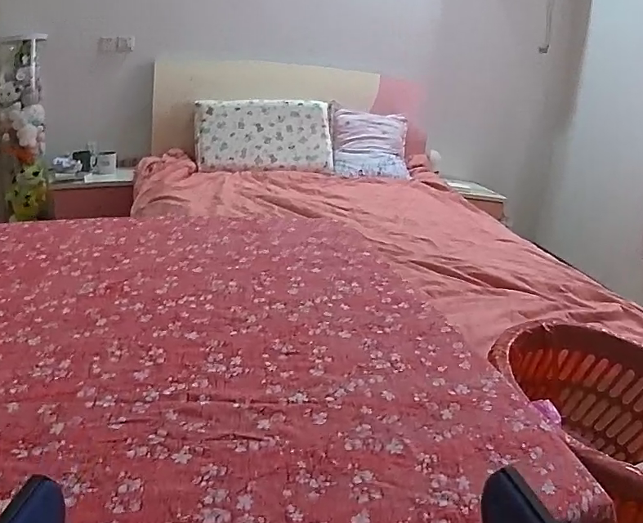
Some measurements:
Prompt: Which lies at the greater depth: the spot at (51, 101) or the spot at (68, 480)?
Response: the spot at (51, 101)

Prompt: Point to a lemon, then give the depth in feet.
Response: lemon not found

